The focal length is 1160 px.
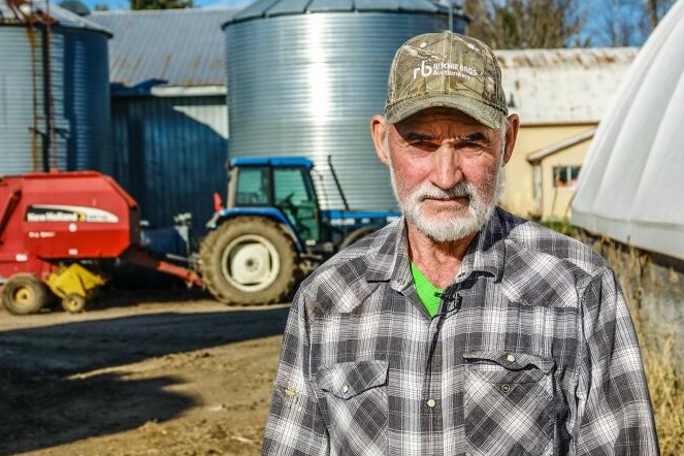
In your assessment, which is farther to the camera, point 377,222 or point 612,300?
point 377,222

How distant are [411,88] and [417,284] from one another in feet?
1.46

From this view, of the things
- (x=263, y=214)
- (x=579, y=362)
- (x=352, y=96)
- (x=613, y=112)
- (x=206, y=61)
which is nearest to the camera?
(x=579, y=362)

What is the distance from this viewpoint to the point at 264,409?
370 inches

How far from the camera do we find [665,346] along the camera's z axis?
268 inches

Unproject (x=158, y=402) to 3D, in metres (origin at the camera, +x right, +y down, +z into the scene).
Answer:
(-1.55, 1.48, 9.85)

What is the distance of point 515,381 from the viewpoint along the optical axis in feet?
8.08

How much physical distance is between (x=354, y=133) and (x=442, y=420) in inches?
727

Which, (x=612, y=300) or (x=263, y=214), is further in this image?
(x=263, y=214)

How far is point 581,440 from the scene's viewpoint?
8.00 ft

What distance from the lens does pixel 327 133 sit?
68.4 ft

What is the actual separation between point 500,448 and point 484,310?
295mm

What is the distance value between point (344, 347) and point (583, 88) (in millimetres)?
28941

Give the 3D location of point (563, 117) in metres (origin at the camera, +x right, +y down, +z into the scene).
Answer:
(5.71, -2.85, 29.97)

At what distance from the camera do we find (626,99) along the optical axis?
11.0 meters

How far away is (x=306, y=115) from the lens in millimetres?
20984

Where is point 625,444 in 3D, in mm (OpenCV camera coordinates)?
(578, 441, 2379)

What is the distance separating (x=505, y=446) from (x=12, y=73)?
19.3 metres

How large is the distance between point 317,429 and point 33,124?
18789mm

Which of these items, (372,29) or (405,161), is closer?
(405,161)

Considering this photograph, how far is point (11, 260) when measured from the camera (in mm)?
17842

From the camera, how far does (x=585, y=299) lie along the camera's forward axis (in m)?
2.46

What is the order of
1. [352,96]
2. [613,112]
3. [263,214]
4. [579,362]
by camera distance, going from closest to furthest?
[579,362] < [613,112] < [263,214] < [352,96]
